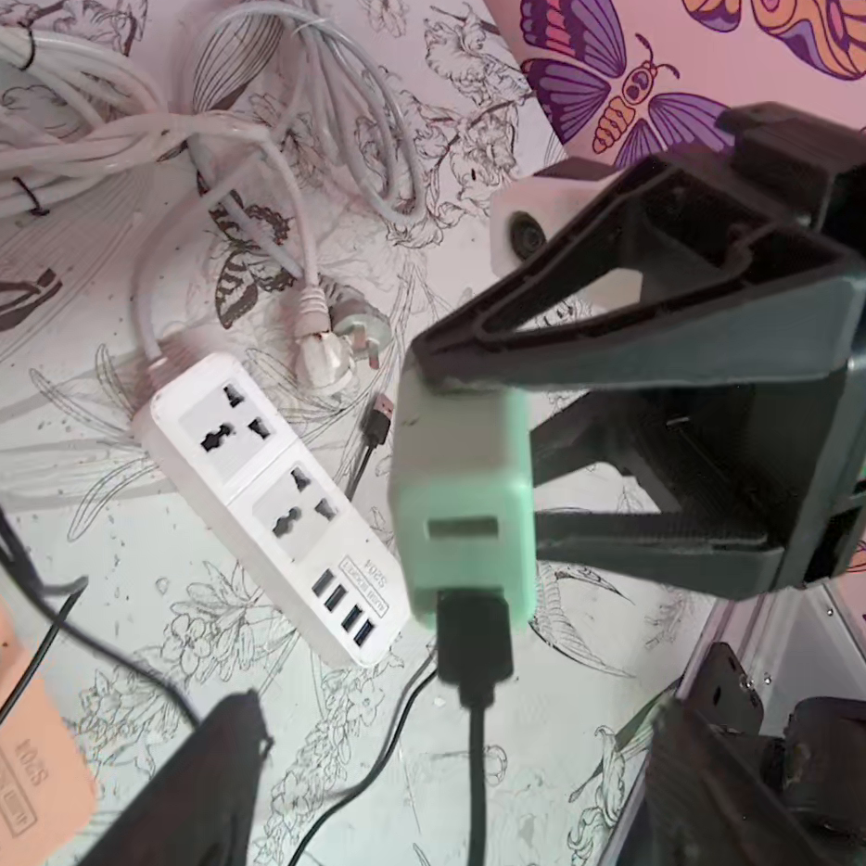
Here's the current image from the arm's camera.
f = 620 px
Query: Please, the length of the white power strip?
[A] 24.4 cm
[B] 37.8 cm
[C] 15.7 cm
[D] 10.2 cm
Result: [C] 15.7 cm
